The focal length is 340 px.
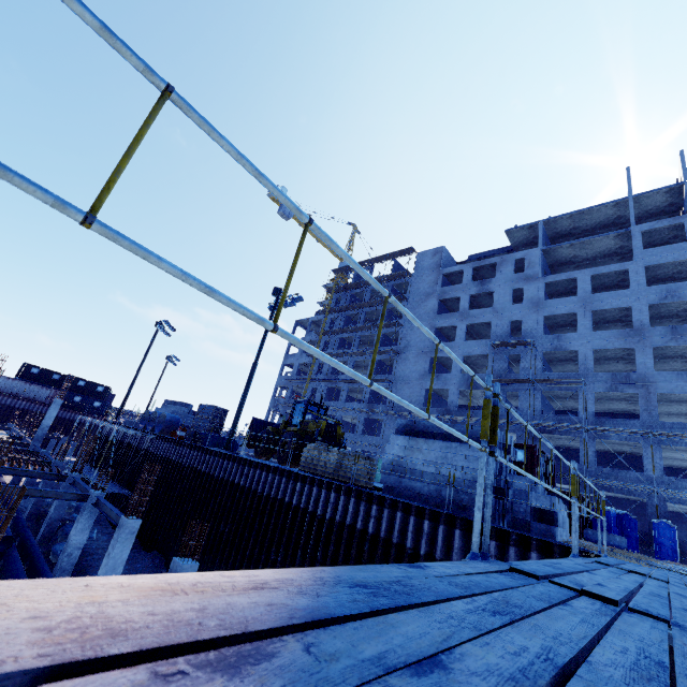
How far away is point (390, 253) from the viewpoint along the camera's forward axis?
51.9 m

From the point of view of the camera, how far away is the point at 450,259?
160 ft

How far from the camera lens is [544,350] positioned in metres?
33.5

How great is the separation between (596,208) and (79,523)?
164ft

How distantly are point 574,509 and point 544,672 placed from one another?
582 centimetres

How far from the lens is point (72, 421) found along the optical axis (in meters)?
51.9

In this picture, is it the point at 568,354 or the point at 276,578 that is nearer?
the point at 276,578

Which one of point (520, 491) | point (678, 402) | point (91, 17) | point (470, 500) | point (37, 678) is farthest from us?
point (678, 402)

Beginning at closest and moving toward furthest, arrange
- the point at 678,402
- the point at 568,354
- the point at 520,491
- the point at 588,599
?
1. the point at 588,599
2. the point at 520,491
3. the point at 678,402
4. the point at 568,354

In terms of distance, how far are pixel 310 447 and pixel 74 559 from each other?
12.3m

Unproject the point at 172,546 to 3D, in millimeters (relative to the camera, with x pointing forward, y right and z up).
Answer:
(18562, -9252, -10992)

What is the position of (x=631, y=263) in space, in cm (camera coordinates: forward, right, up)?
(3188, 2675, 742)

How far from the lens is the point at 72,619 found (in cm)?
55

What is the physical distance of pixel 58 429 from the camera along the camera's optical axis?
1996 inches

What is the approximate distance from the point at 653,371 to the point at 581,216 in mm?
19303

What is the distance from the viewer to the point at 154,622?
0.60m

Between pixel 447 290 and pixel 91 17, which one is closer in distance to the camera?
pixel 91 17

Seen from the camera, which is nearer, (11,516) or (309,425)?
(11,516)

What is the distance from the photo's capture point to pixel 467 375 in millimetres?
37562

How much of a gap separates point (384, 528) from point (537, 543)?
4597 millimetres

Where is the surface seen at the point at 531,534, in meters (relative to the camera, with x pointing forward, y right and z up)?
(9.29, 5.09, -5.15)

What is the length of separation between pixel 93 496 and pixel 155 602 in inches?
845

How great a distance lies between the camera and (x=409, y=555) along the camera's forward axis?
10.6 m
